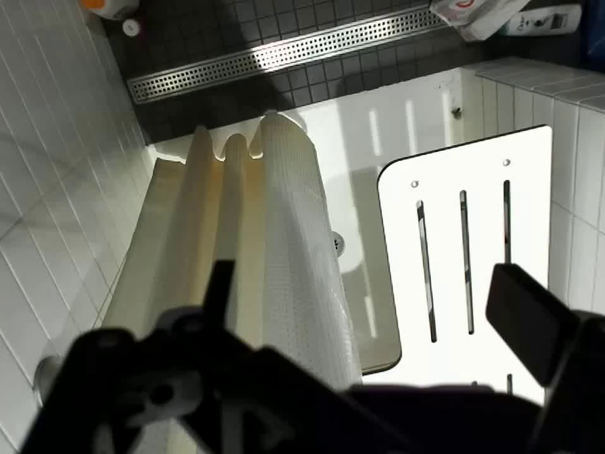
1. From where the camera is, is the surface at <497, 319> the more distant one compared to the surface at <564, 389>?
Yes
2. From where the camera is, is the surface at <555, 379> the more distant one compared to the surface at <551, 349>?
No
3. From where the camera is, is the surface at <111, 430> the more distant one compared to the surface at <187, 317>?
No
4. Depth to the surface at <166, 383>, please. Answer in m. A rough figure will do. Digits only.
0.11
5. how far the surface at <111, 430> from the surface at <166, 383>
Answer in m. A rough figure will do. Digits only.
0.03
